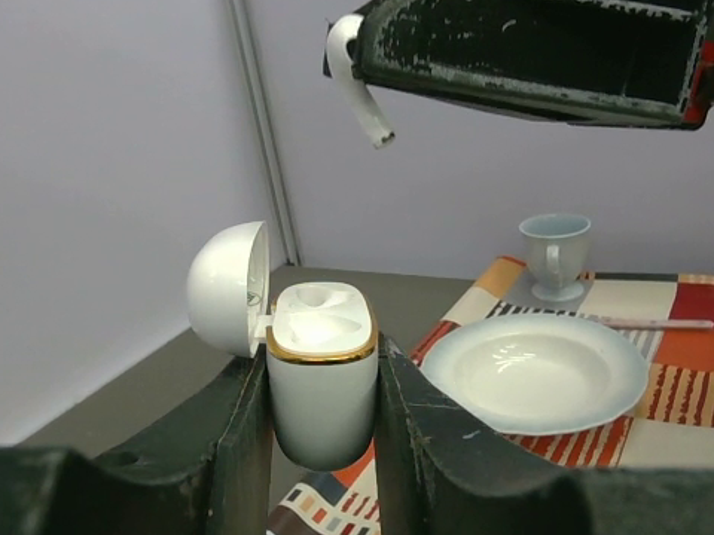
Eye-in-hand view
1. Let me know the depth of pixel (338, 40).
~13.5 cm
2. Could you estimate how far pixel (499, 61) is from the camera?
~14.0 cm
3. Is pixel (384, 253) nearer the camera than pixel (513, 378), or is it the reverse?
pixel (513, 378)
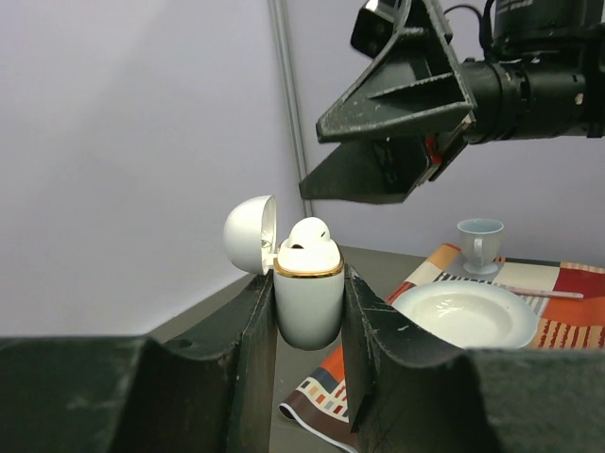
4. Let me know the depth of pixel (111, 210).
~68.3 cm
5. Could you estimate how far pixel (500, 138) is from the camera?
~26.7 cm
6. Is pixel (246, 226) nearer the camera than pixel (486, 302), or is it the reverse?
pixel (246, 226)
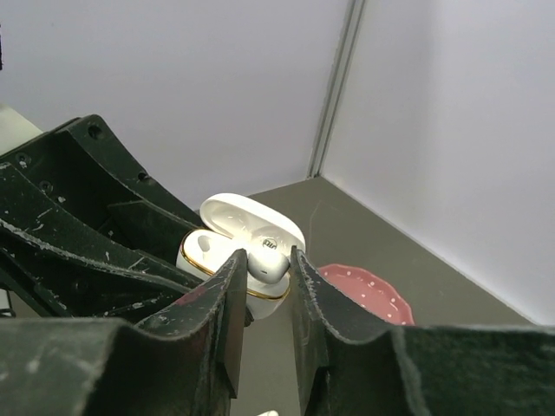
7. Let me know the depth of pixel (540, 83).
~54.2 cm
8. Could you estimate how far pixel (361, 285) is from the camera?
~59.9 cm
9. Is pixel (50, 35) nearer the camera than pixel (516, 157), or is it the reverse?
pixel (50, 35)
